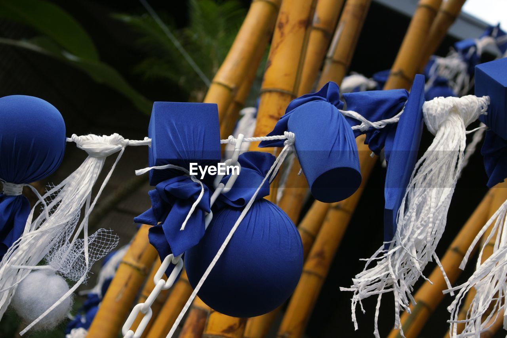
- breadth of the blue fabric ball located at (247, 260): 13.8cm
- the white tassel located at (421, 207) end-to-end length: 30.6cm
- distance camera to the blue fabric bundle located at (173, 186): 93.2cm
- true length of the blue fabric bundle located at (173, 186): 19.9cm
